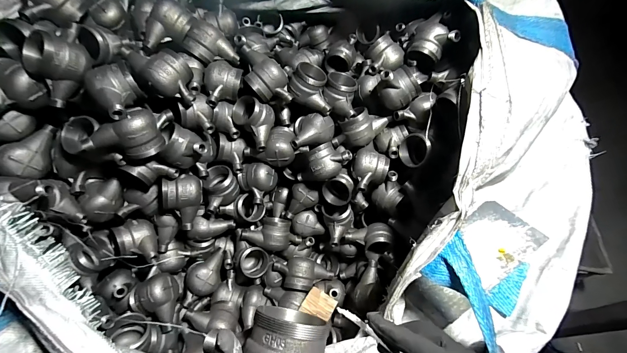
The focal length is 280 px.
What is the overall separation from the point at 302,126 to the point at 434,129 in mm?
315

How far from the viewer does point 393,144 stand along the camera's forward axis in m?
0.70

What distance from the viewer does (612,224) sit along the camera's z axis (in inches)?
41.90

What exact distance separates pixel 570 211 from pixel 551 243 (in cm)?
8.8

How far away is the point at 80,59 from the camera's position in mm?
538

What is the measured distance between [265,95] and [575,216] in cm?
67.5

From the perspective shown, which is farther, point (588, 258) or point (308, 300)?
point (588, 258)

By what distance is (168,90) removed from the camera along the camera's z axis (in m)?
0.58

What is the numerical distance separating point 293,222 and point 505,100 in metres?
0.56

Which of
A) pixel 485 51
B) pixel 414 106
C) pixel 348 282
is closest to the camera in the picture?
pixel 485 51

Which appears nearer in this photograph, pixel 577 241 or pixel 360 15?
pixel 577 241

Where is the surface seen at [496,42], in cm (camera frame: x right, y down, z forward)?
(34.6, -25.4, 53.7)

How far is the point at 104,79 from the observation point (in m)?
0.52

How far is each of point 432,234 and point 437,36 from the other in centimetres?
45.7

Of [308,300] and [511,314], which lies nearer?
[511,314]

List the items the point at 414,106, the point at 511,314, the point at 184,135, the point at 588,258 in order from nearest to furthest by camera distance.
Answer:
the point at 511,314 < the point at 184,135 < the point at 414,106 < the point at 588,258

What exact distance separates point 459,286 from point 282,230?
17.84 inches

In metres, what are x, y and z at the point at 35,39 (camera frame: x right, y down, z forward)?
(-0.513, -0.252, 0.524)

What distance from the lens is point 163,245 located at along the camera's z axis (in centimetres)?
70.0

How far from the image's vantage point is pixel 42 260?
35.8cm

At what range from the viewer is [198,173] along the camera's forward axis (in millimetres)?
702

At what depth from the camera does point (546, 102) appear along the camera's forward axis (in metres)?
0.53

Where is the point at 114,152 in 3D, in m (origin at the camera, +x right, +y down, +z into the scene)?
(-0.397, -0.047, 0.568)
